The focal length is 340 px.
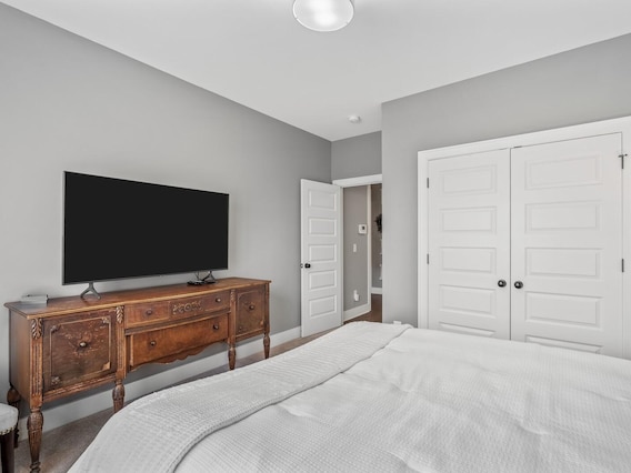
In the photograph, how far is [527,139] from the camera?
2749mm

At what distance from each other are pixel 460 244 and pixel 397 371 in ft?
6.38

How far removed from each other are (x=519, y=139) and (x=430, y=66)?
955mm

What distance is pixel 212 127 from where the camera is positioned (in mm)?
3462

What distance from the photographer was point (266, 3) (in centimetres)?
211

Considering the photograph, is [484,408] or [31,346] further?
[31,346]

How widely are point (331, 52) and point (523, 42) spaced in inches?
55.9

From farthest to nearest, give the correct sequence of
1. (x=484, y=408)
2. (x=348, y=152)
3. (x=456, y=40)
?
(x=348, y=152)
(x=456, y=40)
(x=484, y=408)

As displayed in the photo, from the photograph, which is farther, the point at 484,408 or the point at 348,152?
the point at 348,152

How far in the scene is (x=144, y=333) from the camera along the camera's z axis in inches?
95.4

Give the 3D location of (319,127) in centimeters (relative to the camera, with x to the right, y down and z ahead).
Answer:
(6, -139, 438)

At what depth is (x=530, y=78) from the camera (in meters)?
2.77

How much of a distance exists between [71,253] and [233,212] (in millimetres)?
1607

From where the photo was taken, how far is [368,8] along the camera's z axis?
83.9 inches

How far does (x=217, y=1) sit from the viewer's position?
210cm

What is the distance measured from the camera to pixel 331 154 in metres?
4.99

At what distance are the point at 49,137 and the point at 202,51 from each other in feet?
4.01

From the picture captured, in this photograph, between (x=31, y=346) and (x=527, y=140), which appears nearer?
(x=31, y=346)

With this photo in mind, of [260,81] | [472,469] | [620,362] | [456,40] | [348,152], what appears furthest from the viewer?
[348,152]

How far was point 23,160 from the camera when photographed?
2.29 m

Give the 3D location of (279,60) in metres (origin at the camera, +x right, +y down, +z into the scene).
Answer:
(-0.28, -1.41, 2.76)

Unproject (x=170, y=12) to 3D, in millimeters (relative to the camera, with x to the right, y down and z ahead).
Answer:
(-912, -1415, 2214)

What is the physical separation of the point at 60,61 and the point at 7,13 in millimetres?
331
